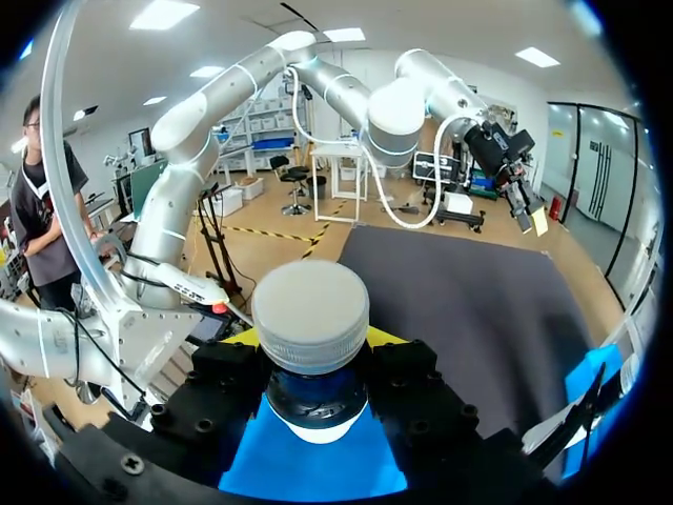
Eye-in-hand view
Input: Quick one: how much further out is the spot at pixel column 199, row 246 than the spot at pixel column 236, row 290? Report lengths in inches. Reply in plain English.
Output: 22.4 in behind.
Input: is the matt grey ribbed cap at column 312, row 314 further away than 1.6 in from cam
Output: yes
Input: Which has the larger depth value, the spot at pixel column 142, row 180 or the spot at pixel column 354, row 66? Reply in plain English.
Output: That's the spot at pixel column 354, row 66.
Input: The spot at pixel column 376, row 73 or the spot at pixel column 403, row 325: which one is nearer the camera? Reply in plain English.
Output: That's the spot at pixel column 403, row 325.
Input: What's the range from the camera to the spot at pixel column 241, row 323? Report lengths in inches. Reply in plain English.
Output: Roughly 34.5 in.
